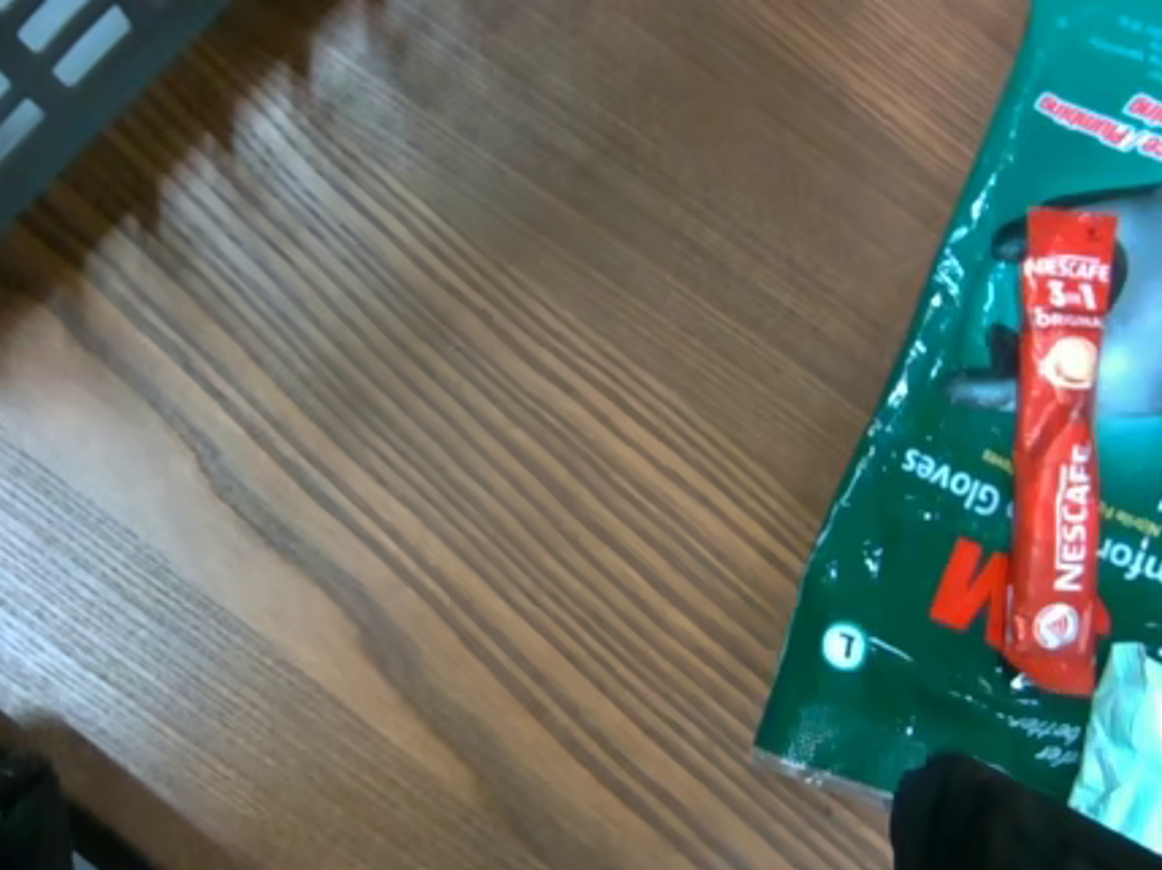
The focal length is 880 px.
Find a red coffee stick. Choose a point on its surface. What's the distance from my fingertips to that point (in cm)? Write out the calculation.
Where the fingertips would meet: pixel (487, 800), depth ≈ 9.5 cm
Red coffee stick: pixel (1068, 269), depth ≈ 28.2 cm
Ahead = object depth - fingertip depth = 28.2 - 9.5 = 18.7 cm
Right of the fingertips ≈ 18.6 cm
Down from the fingertips ≈ -10.5 cm
Total distance = sqrt(ahead^2 + right^2 + down^2) = sqrt(18.7^2 + 18.6^2 + (-10.5)^2) = 28.4 cm
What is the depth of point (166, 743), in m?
0.296
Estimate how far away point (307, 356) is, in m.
0.300
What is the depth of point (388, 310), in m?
0.301
